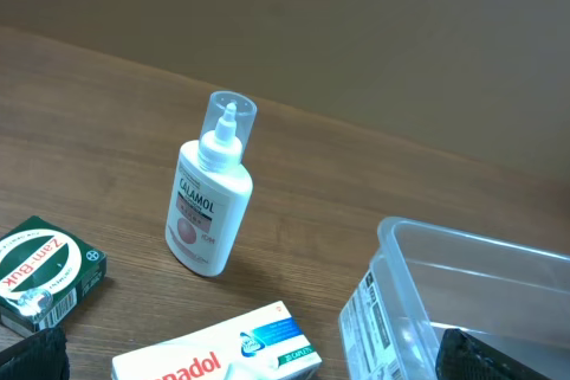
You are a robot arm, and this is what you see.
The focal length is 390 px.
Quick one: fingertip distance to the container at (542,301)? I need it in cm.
30.0 centimeters
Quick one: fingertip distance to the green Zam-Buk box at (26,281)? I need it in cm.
19.4 centimeters
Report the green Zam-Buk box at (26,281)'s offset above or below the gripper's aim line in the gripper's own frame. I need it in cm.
down 6.7 centimeters
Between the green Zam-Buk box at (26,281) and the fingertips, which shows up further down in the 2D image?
the fingertips
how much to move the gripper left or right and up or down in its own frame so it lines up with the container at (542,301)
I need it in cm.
right 22.1 centimeters and down 12.0 centimeters
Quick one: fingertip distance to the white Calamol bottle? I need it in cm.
16.7 centimeters
